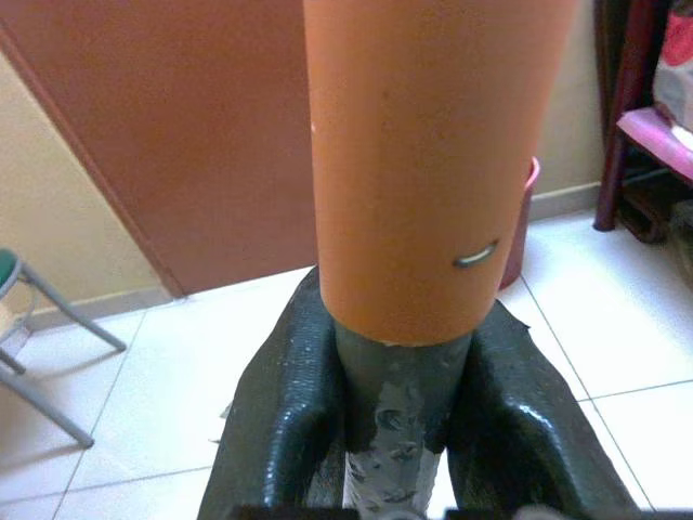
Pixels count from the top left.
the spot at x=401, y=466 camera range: 75 mm
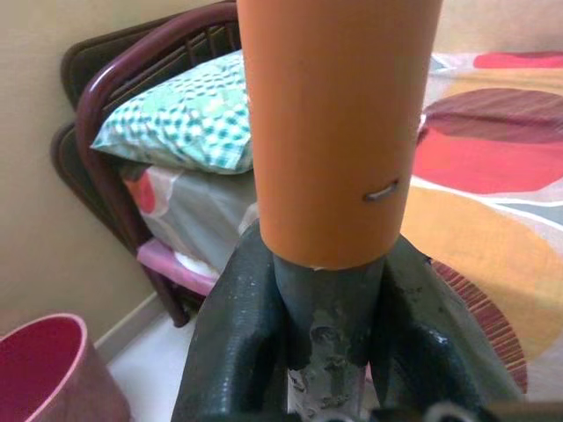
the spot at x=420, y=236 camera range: 440 mm
